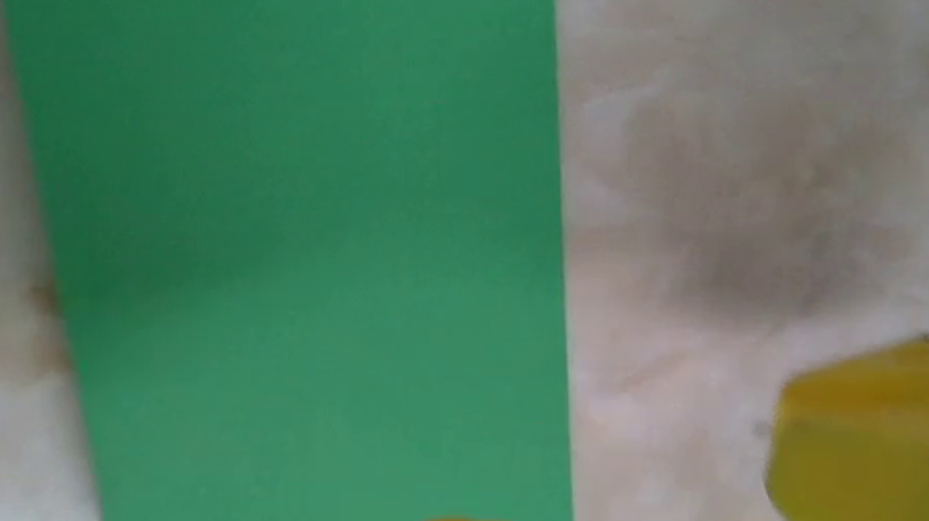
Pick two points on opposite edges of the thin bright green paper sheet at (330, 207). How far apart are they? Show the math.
Actual size ≈ 9.5 cm
Endpoints: (55, 262), (557, 163)
Apparent size = √((557 − 55)² + (262 − 163)²) = 512 px
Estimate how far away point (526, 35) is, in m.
0.157
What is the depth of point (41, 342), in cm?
12.3
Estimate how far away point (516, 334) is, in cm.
17.0
